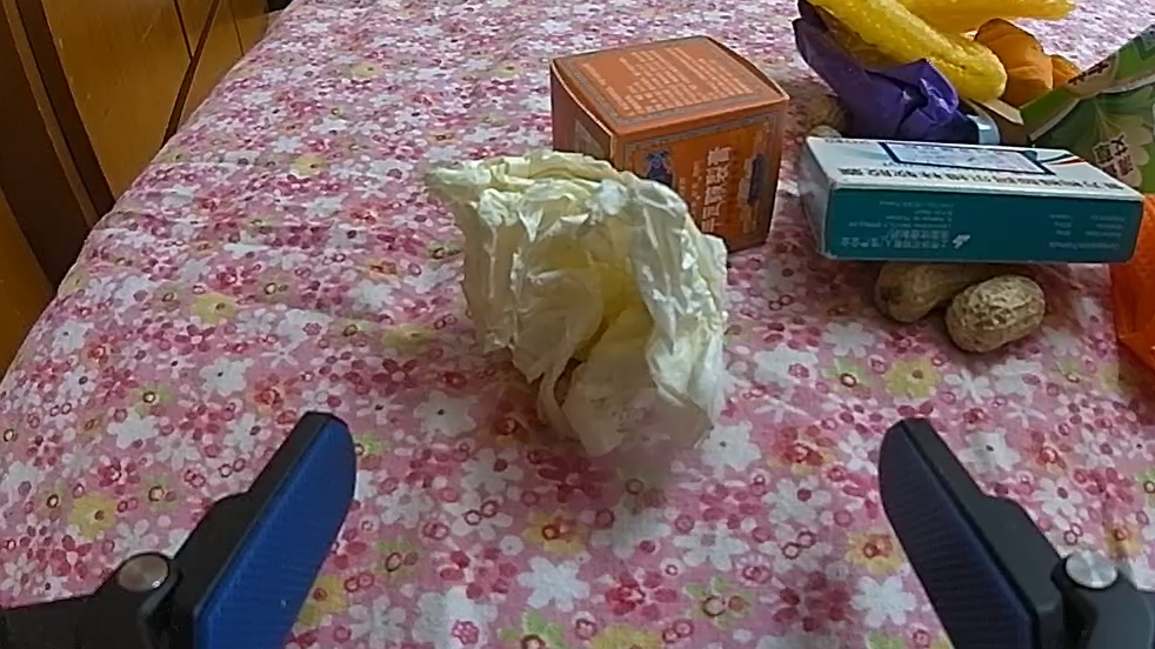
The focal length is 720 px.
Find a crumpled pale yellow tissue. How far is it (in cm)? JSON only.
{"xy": [601, 289], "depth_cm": 13.2}
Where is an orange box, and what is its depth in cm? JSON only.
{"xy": [666, 131], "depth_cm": 16.0}
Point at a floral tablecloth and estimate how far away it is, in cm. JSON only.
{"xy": [513, 624], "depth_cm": 11.2}
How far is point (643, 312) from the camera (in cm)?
13.1
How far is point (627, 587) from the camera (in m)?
0.119
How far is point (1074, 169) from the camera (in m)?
0.172
